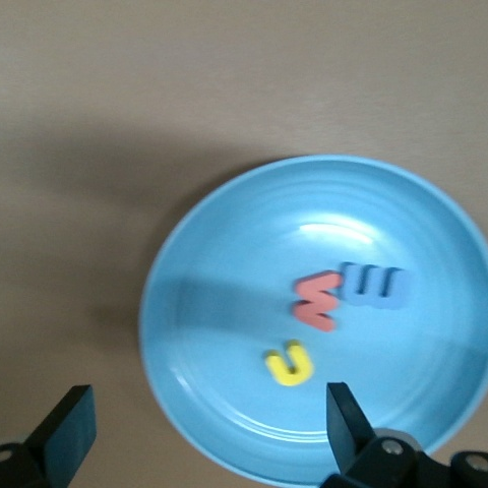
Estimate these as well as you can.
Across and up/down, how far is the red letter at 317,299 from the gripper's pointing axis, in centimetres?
Go 5.9cm right and 2.0cm up.
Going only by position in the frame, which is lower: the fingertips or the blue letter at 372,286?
In the frame, the fingertips appear lower than the blue letter at 372,286.
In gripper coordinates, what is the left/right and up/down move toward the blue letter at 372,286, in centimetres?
Move the gripper 9.0cm right and 2.8cm up.
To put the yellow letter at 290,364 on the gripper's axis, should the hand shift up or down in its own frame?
It's down.
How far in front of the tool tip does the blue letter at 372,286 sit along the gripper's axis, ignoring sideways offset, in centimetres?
Around 6.8cm forward.
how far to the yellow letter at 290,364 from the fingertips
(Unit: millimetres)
That's about 90mm.
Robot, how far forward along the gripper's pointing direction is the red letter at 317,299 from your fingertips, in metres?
0.069m forward.
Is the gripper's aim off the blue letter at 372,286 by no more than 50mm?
no
